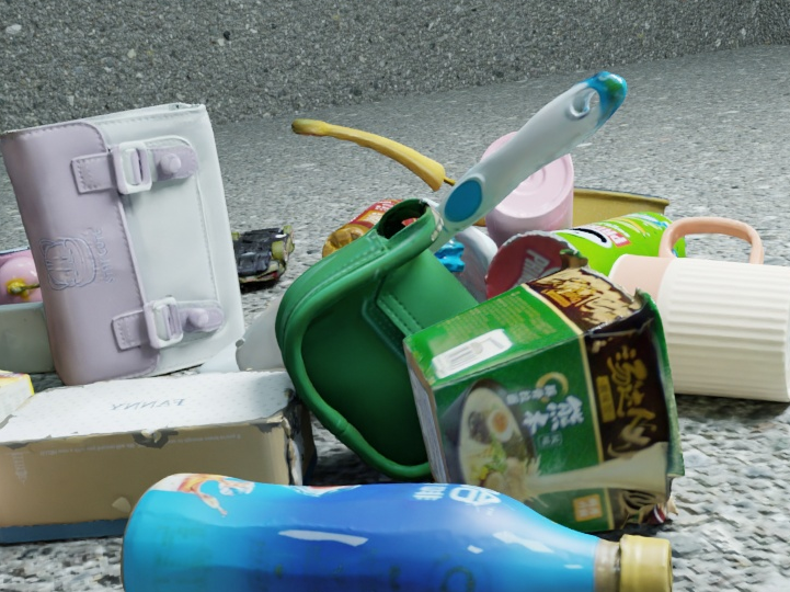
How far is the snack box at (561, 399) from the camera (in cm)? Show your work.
Edge pixels: (414, 399), (675, 399)
Real size across the line of sight: about 12.6 cm
Apparent size = 675 - 414 = 261 px
Focal length: about 1010 px
Distance = focal length * real size / apparent size = 1010 * 12.6 / 261 = 48.8 cm
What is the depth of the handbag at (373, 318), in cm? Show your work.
Edge pixels: (402, 200), (402, 479)
Real size across the line of sight: about 15.1 cm
Apparent size = 479 - 200 = 279 px
Distance = focal length * real size / apparent size = 1010 * 15.1 / 279 = 54.7 cm
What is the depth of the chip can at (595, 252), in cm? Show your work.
Edge pixels: (488, 270), (663, 234)
Real size across the line of sight: about 12.6 cm
Apparent size = sqrt((663 - 488)^2 + (270 - 234)^2) = 179 px
Distance = focal length * real size / apparent size = 1010 * 12.6 / 179 = 71.1 cm
